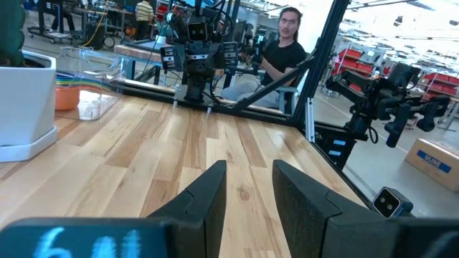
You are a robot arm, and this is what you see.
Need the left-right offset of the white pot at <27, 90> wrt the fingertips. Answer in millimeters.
left by 286
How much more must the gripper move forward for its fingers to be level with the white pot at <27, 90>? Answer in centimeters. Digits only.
21.3
